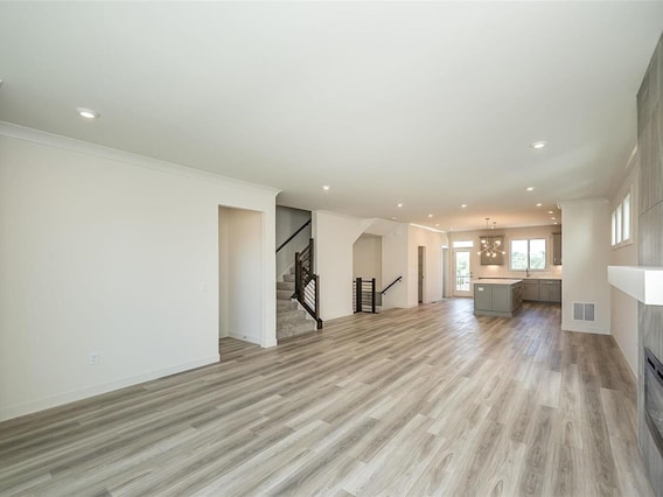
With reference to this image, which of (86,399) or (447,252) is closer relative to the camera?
(86,399)

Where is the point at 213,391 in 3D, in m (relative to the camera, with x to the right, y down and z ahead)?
(-1.39, 1.67, 3.74)

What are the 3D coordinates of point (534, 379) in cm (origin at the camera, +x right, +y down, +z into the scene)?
(258, 168, 425)

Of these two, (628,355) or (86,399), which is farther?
(628,355)

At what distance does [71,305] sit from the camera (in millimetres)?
3405

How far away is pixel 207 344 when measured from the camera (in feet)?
15.5

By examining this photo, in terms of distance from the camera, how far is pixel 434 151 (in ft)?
12.5

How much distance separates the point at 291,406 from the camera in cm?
336

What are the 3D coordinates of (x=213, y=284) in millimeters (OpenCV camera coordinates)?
(-1784, 536, 4810)

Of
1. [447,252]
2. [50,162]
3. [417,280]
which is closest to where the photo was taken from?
[50,162]

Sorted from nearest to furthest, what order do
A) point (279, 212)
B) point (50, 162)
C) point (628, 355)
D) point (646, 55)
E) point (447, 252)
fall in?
1. point (646, 55)
2. point (50, 162)
3. point (628, 355)
4. point (279, 212)
5. point (447, 252)

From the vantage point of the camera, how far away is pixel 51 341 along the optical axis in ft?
10.7

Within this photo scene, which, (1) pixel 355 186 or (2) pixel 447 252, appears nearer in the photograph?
(1) pixel 355 186

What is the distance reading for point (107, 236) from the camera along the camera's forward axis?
3.70 m

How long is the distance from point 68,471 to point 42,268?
1990 millimetres

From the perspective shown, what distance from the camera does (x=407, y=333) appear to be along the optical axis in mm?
6875

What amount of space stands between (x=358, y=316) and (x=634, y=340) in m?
5.47

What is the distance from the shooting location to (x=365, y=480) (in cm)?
225

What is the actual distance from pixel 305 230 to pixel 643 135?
7099mm

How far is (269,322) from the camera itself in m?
5.72

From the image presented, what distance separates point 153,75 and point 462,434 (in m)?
3.75

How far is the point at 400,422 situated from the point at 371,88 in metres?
2.91

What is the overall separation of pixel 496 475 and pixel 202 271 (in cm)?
405
